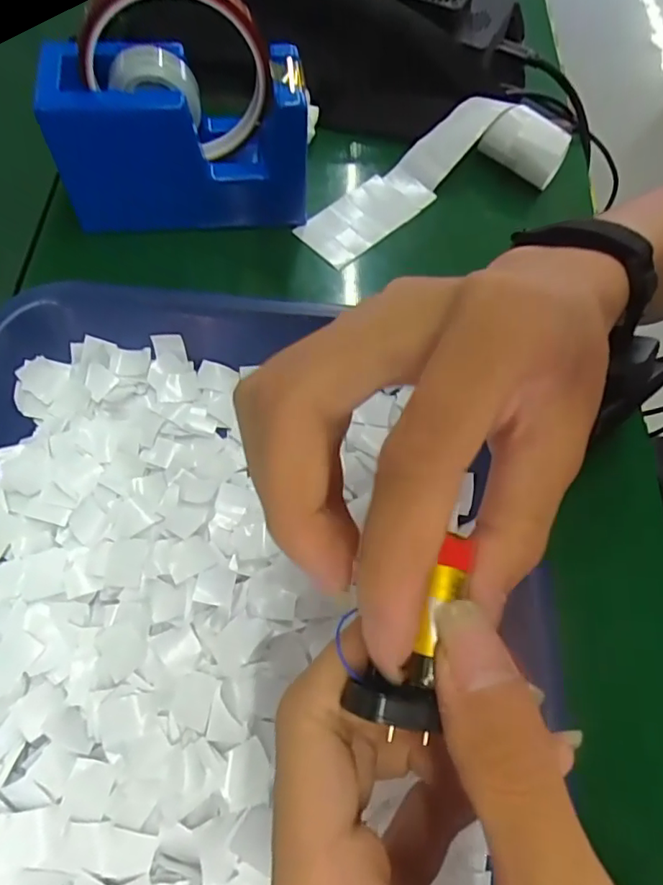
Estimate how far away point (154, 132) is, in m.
0.26
